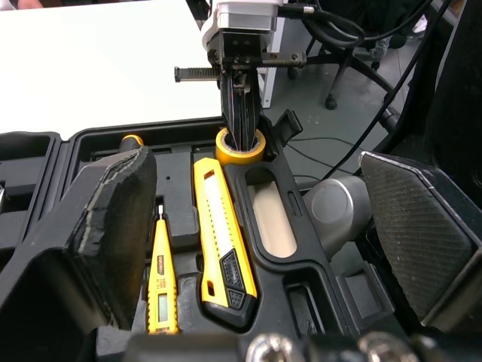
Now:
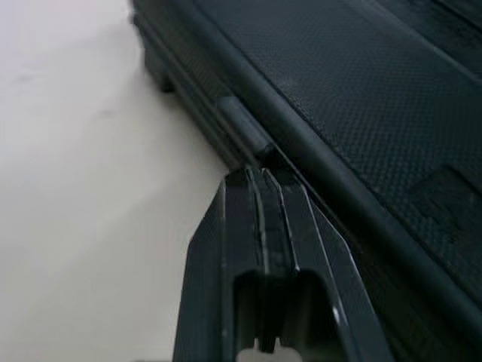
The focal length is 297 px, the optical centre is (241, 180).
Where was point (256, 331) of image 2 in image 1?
on the gripper
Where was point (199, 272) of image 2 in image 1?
on the gripper
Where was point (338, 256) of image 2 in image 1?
on the gripper
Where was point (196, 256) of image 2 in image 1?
on the gripper
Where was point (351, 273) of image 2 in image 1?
on the gripper
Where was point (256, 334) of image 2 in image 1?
on the gripper
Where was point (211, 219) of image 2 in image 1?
on the gripper
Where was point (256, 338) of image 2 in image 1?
on the gripper
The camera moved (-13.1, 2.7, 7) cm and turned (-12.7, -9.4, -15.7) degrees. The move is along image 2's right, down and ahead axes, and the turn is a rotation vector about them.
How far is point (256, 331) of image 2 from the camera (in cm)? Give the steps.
In image 1: it moves with the camera, so can't triangulate
Depth by eye: about 6.3 cm
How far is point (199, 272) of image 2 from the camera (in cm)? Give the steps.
In image 1: it moves with the camera, so can't triangulate
Depth by eye: about 5.7 cm
